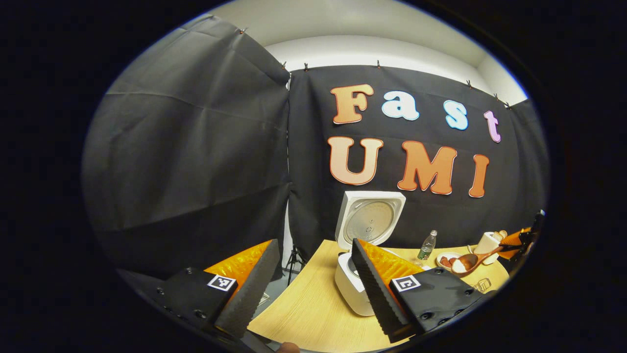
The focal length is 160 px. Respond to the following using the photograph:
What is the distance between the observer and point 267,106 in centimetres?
77.1

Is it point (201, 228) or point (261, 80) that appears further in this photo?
point (261, 80)

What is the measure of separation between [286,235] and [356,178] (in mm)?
689

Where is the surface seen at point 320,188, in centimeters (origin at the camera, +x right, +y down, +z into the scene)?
(4.3, 8.3, 100.4)

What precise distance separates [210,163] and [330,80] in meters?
0.969

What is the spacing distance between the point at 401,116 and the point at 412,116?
0.071 metres

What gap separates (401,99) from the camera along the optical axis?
73.9 cm

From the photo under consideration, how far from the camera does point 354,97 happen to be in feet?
2.776

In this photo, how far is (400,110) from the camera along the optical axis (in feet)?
2.458

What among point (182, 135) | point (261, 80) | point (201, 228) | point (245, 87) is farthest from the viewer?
point (261, 80)

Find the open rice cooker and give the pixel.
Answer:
(355, 289)

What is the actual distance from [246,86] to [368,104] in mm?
695

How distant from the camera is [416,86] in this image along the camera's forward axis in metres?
0.688

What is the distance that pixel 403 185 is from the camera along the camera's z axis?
2.491ft

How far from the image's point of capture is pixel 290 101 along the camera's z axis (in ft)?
3.249

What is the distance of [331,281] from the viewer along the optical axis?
1.578ft

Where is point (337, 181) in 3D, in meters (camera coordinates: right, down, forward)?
(0.144, 0.030, 0.917)

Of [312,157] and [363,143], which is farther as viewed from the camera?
[312,157]
